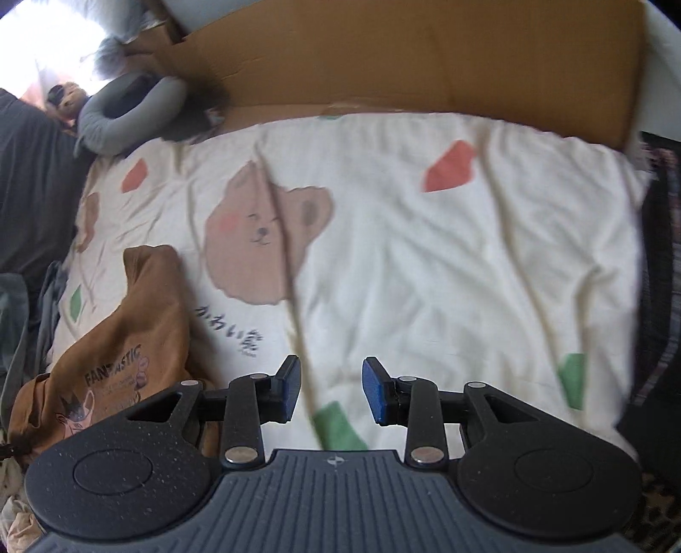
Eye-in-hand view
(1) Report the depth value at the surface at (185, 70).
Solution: 51.4 cm.
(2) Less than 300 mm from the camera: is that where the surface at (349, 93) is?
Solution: No.
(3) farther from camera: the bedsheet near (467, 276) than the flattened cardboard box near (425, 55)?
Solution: No.
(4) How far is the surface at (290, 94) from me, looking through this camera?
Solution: 48.6 cm.
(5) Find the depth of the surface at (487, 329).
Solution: 21.2 cm.
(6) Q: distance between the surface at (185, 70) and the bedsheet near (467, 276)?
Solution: 70.6 cm.
